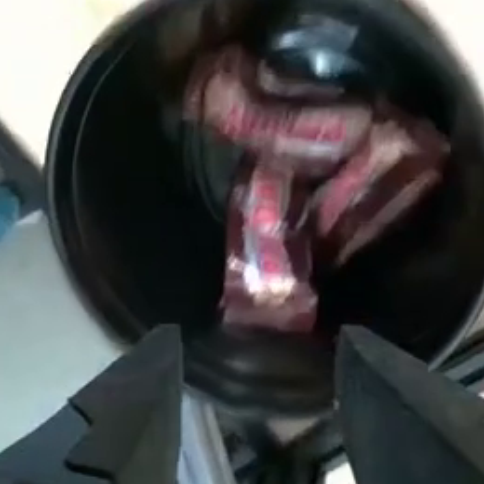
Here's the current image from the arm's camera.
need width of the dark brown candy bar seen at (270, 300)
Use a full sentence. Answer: Side to side, the width of the dark brown candy bar seen at (270, 300) is about 3.5 cm.
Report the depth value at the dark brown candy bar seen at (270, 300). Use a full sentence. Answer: From the viewpoint of this photo, the dark brown candy bar seen at (270, 300) is 24.7 cm away.
